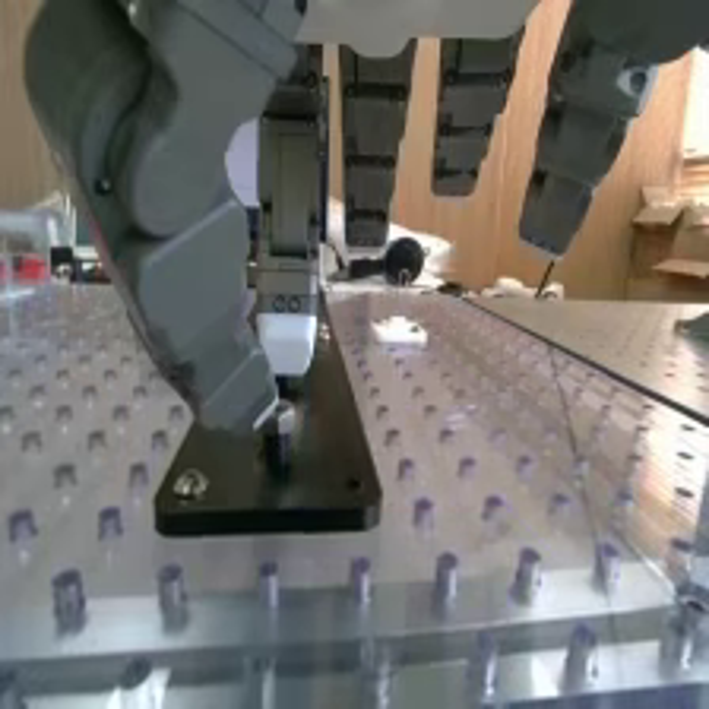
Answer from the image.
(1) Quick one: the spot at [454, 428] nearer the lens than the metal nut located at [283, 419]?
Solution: No.
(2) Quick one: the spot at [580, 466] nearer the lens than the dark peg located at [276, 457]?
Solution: No.
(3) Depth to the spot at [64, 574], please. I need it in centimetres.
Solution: 10.9 cm.
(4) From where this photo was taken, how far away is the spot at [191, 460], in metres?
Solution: 0.148 m.
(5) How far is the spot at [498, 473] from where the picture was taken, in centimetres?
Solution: 16.8 cm.
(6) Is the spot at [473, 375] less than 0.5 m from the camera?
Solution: Yes.
